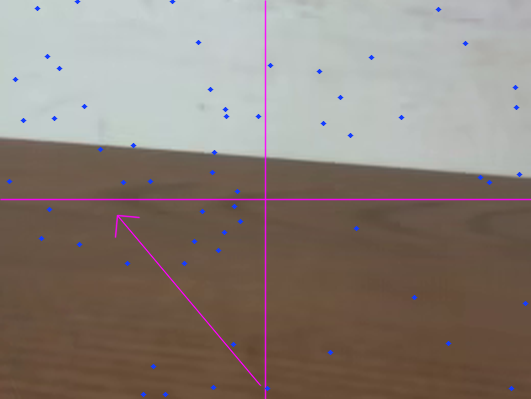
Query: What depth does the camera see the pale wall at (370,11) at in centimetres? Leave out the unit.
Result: 58.3
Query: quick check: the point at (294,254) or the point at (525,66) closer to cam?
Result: point at (294,254)
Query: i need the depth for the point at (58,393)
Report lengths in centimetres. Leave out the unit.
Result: 32.3
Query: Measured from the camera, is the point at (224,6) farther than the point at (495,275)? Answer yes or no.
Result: Yes.
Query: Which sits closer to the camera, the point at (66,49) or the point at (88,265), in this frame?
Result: point at (88,265)
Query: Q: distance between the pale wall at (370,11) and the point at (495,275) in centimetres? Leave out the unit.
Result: 24.4
